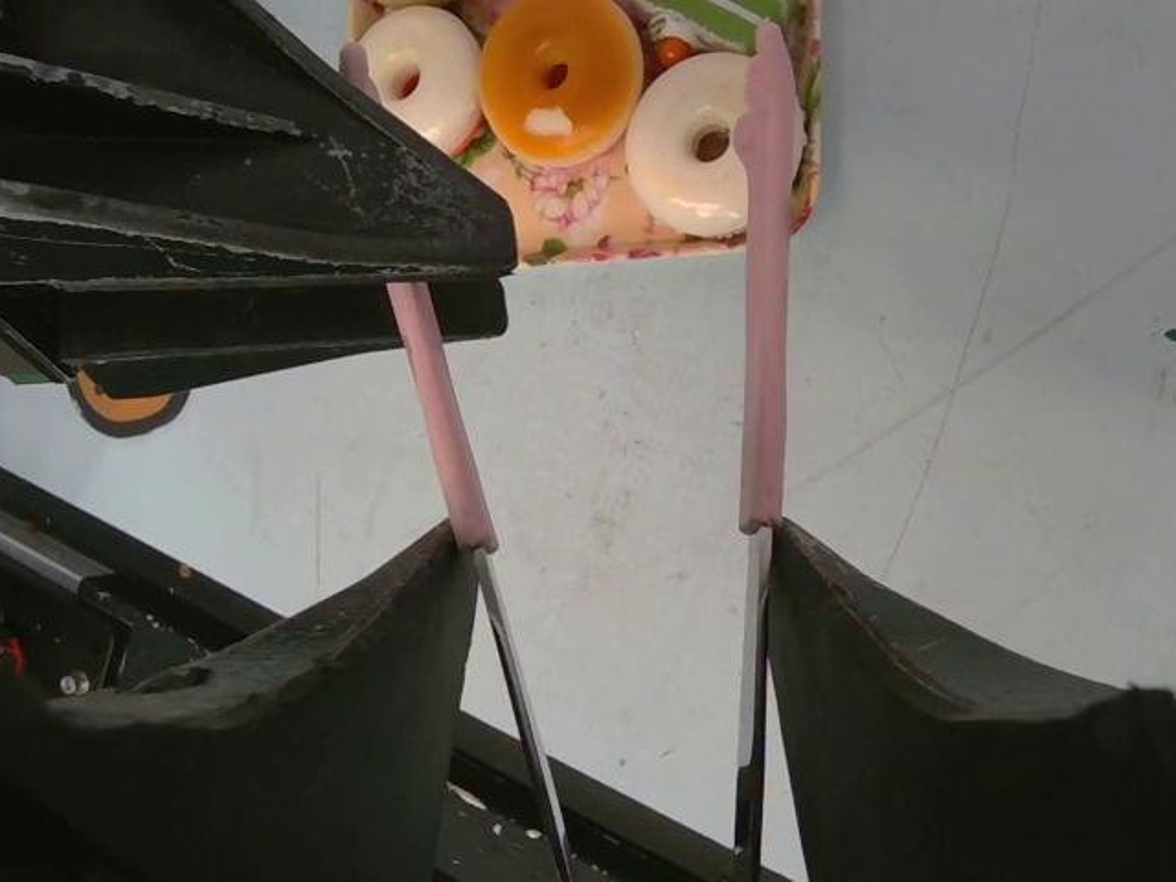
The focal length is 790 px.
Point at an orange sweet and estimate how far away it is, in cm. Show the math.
Position in the image: (561, 83)
Endpoints: (480, 83), (642, 83)
Size in pixels = 642 - 480 = 162 px
True size ~ 6.8 cm
Distance from the camera = focal length * true size / size in pixels = 790 * 6.8 / 162 = 33.2 cm
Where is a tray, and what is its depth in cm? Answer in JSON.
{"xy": [581, 219], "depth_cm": 34.6}
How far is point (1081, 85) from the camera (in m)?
0.292
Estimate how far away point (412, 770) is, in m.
0.103
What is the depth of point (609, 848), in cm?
34.6
